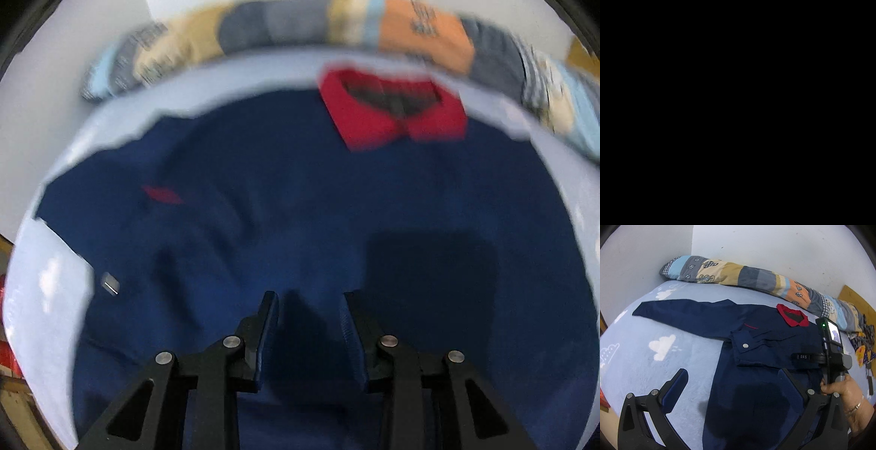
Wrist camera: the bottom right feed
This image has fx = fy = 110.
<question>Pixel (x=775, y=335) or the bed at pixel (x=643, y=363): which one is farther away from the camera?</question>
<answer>Pixel (x=775, y=335) is the farther one.</answer>
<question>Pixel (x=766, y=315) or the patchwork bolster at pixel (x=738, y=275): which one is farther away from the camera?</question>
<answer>The patchwork bolster at pixel (x=738, y=275) is the farther one.</answer>
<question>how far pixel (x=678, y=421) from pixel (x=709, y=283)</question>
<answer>About 69.8 centimetres.</answer>
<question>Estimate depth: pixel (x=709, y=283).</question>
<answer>Depth: 61.0 centimetres.</answer>
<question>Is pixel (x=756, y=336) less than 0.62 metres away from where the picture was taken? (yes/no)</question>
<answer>Yes.</answer>
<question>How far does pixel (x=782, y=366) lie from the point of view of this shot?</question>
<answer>About 24.6 centimetres.</answer>
